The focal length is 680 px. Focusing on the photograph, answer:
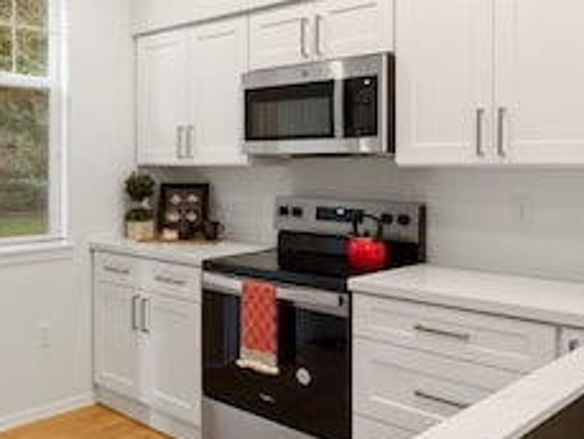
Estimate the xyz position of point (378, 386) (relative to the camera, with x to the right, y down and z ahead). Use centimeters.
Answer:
(28, 59, 267)

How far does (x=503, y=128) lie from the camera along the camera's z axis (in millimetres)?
2657

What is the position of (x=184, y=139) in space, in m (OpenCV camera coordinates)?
(-0.60, -0.44, 3.62)

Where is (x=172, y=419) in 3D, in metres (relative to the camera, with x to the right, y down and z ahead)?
(-0.62, 0.98, 3.42)

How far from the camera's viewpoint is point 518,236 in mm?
2955

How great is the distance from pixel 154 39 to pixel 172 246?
1187 millimetres

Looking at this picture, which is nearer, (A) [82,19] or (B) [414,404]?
(B) [414,404]

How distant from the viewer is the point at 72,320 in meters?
3.62

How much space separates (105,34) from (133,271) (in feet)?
4.47

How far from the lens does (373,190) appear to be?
10.9 ft

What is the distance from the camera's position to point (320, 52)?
10.1ft

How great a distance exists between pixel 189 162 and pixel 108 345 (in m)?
1.09

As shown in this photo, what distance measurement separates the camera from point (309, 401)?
112 inches

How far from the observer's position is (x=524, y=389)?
148cm

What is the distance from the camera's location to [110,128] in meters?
3.75

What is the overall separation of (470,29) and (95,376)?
2.60m

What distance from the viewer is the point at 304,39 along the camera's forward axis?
3116 millimetres

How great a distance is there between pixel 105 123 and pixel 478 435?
2.98m

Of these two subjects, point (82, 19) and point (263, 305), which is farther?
point (82, 19)

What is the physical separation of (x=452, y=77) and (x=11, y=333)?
238 cm
